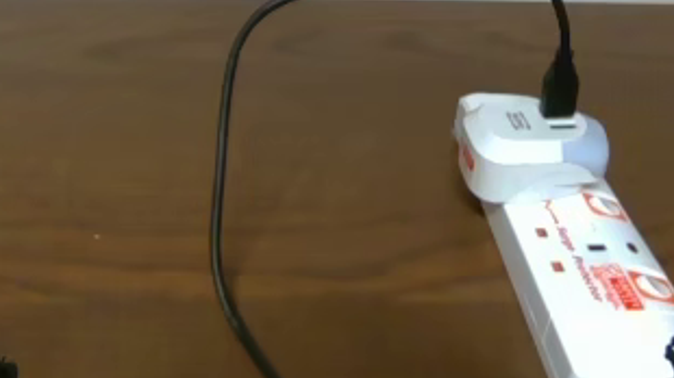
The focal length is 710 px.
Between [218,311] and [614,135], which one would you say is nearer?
[218,311]

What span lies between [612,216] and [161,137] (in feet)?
0.83

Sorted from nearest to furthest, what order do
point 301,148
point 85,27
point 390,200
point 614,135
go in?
point 390,200, point 301,148, point 614,135, point 85,27

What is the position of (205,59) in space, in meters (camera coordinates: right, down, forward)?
(-0.095, -0.093, 0.499)

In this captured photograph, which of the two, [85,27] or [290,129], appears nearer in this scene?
[290,129]

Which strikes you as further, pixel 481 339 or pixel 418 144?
pixel 418 144

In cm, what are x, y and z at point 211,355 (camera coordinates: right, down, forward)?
(-5.2, 6.8, 30.0)

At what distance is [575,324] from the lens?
0.952ft

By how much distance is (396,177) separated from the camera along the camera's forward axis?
397mm

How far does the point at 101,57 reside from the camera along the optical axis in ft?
1.64

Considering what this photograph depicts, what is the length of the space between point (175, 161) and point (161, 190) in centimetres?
2.6

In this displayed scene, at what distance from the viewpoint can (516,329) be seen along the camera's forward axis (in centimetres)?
31.6

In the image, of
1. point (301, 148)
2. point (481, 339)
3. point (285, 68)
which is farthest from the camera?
point (285, 68)

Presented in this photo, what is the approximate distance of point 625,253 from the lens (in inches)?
12.76

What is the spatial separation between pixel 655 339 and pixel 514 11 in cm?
36.2

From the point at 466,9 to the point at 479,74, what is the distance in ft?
0.39

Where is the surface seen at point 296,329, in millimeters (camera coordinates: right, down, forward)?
(-17, 59, 312)

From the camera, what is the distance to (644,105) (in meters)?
0.48

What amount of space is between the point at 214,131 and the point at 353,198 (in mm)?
105

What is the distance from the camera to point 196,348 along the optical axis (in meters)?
0.30

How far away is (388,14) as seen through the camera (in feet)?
1.87

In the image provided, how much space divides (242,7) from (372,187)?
0.26 metres

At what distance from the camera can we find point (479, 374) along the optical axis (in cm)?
29.7
